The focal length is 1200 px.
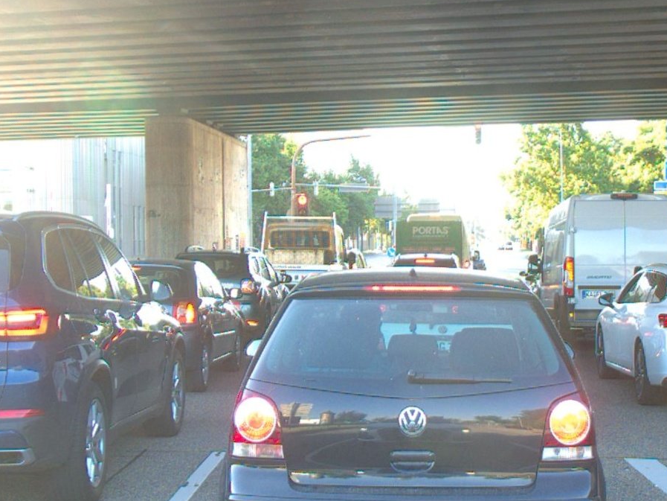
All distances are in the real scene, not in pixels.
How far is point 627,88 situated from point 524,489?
25011mm

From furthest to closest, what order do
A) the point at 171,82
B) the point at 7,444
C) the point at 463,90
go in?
the point at 463,90 > the point at 171,82 > the point at 7,444

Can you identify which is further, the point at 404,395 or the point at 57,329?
the point at 57,329

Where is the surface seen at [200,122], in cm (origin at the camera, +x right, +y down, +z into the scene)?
(-377, -346, 3425)

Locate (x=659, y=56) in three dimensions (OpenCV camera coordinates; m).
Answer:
(6.38, -3.62, 23.24)

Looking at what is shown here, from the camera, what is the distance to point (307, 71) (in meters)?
24.9

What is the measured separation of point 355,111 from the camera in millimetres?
33066

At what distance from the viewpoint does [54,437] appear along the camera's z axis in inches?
267

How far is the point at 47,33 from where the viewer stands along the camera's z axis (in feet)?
66.0

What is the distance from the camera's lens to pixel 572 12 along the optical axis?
18.8 metres

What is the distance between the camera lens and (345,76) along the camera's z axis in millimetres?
25669

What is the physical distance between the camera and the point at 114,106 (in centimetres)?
3190

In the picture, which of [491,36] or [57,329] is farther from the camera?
[491,36]

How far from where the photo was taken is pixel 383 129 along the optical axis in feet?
122

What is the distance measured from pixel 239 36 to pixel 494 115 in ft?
49.3

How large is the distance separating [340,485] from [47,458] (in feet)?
9.28

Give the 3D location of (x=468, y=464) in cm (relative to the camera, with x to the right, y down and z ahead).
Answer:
(52, 79, 462)

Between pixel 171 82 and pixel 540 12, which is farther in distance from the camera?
pixel 171 82

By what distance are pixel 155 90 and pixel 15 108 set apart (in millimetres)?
6722

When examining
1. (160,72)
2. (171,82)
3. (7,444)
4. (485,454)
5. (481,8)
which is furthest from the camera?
(171,82)

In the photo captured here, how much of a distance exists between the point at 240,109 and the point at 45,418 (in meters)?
25.7

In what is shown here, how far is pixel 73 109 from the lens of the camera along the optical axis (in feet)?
106

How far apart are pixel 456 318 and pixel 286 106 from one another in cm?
2680
